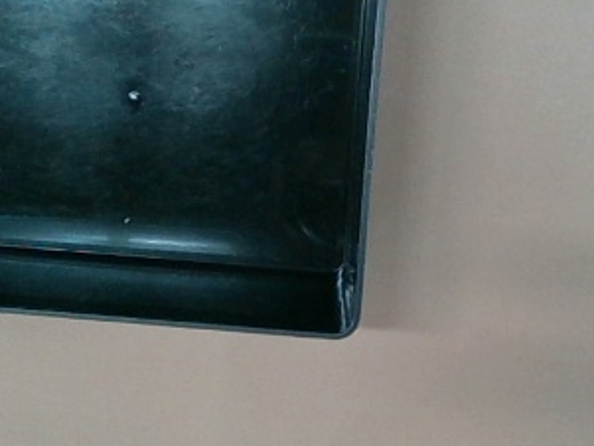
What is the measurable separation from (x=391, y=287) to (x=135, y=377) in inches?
7.81

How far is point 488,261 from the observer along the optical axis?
0.525m

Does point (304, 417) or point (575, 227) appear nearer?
point (575, 227)

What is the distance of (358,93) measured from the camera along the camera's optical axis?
1.655 ft

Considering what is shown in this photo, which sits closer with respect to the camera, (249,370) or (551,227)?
(551,227)

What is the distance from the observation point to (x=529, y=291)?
1.729ft

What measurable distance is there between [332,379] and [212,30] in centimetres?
25.9

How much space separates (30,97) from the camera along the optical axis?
0.527 metres

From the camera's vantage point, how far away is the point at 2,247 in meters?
0.551

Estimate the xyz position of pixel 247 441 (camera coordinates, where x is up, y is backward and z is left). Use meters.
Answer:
(-0.160, -0.569, 0.036)

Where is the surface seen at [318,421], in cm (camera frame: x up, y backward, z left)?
(-14.4, -56.1, -1.6)

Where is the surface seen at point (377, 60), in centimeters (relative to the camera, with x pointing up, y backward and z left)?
(9.0, -41.6, -4.5)

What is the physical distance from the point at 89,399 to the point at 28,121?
20.7 cm

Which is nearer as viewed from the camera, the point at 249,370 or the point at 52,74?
the point at 52,74

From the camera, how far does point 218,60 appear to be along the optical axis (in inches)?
20.06

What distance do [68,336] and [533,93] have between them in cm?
36.9

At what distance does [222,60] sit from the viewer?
0.509 m

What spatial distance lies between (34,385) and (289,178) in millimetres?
245

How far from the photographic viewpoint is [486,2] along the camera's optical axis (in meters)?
0.488

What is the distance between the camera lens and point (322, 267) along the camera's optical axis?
1.756 ft

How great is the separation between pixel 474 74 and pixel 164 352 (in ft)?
0.961
